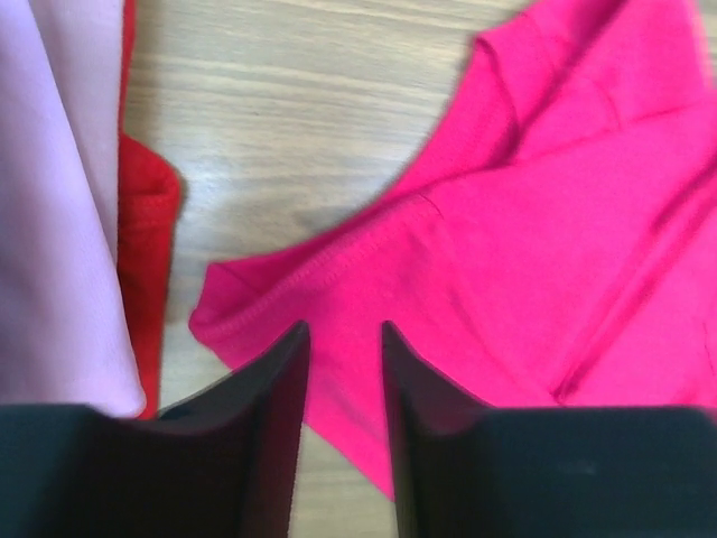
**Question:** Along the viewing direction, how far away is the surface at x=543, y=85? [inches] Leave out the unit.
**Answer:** 7.1

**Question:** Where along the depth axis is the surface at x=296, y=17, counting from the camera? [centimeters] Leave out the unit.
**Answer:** 16.1

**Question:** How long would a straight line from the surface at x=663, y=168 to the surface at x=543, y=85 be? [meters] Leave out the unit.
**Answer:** 0.072

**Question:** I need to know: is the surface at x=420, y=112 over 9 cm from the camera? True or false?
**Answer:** true

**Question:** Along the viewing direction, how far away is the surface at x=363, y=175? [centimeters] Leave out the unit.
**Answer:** 17.9

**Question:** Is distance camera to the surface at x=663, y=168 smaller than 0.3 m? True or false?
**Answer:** true

